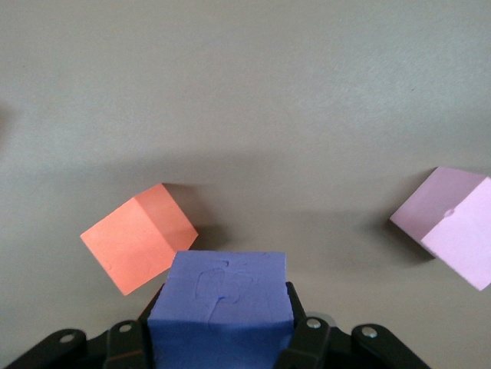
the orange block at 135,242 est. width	8 centimetres
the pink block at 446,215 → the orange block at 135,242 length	23 centimetres
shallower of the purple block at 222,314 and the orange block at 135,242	the purple block
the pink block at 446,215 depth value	20 centimetres
